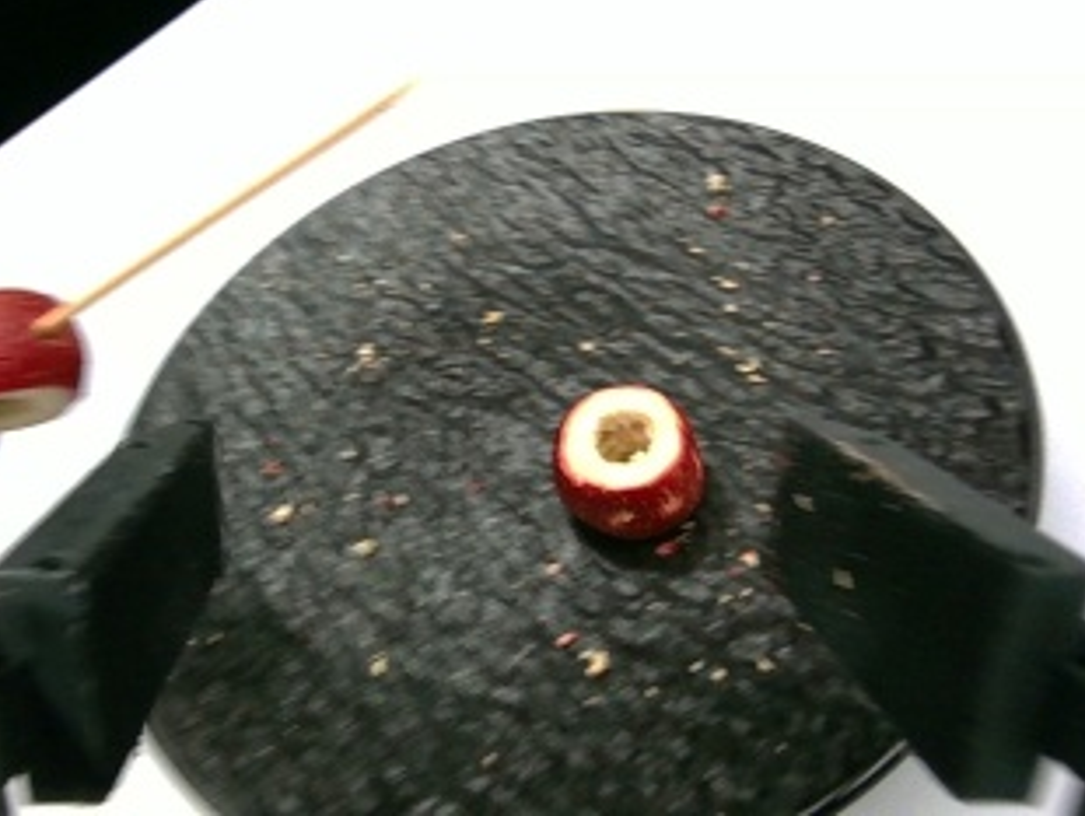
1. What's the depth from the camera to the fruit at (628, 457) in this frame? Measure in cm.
15 centimetres.
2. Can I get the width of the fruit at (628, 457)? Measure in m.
0.03 metres.
